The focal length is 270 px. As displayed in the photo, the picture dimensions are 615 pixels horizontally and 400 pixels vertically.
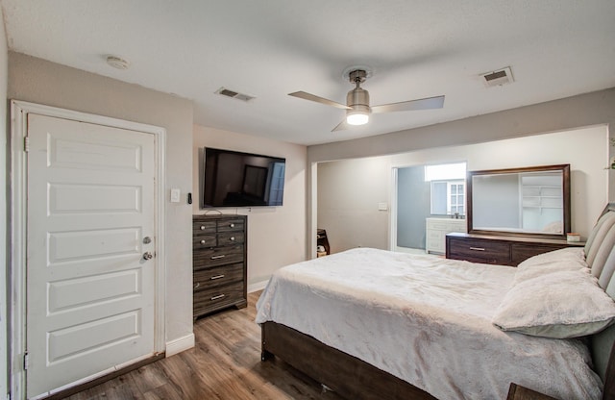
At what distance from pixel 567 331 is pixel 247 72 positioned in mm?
2321

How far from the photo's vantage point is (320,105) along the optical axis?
2705mm

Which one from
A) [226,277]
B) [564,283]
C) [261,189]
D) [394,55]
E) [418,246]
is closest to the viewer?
[564,283]

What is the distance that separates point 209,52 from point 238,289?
275 cm

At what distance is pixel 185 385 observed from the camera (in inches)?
82.2

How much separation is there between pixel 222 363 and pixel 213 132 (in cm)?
270

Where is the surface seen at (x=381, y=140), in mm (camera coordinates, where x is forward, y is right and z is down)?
(3852, 1033, -831)

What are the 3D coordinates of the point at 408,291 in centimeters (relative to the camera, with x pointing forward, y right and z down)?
(178, 66, 60)

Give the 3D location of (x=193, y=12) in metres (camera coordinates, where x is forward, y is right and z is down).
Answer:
(1.40, -0.58, -0.96)

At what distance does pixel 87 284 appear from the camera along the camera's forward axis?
6.78 ft

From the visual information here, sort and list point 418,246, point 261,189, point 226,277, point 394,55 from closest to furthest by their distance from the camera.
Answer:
point 394,55
point 226,277
point 261,189
point 418,246

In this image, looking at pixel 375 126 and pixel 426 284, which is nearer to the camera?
pixel 426 284

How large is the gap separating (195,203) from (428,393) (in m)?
3.08

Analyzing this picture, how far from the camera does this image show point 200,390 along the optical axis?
2025 millimetres

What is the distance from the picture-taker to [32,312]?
6.07ft

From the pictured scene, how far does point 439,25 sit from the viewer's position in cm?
149

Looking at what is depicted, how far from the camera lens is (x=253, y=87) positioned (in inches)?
91.7

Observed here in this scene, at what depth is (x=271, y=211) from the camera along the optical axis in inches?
172

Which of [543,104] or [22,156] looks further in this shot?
[543,104]

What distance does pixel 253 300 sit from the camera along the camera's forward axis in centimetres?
387

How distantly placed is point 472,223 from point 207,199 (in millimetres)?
3841

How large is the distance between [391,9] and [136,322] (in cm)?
286
